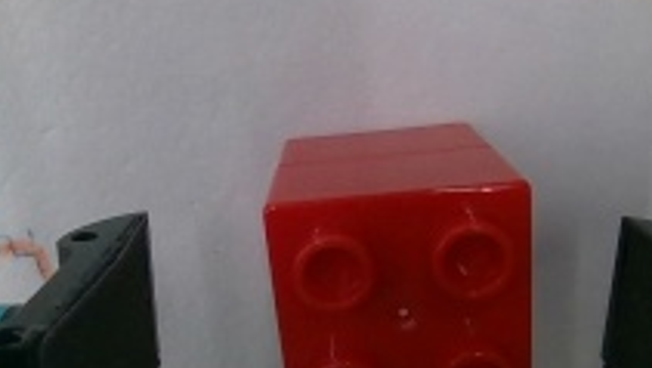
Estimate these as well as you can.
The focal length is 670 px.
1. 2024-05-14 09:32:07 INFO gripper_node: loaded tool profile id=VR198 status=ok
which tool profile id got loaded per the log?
The loaded tool profile id is VR198.
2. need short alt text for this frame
A red studded toy brick sits between two dark gripper fingers against a pale surface.
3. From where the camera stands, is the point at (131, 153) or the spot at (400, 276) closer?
spot at (400, 276)
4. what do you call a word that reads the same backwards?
a palindrome
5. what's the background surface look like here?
plain, pale greyish-white
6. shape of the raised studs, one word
Round
